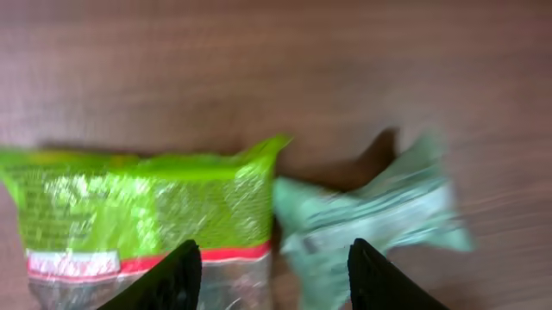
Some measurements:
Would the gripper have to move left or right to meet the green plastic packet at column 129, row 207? Looks like left.
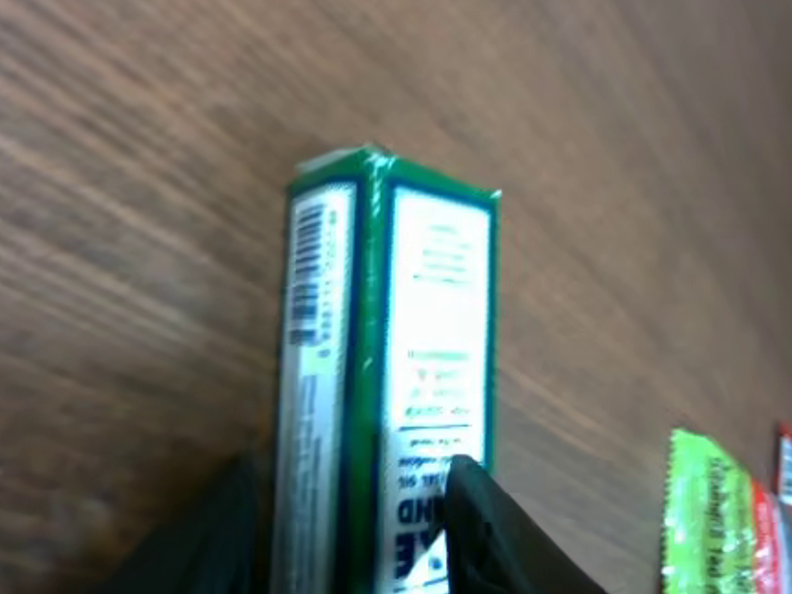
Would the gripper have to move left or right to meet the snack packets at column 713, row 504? Looks like right.
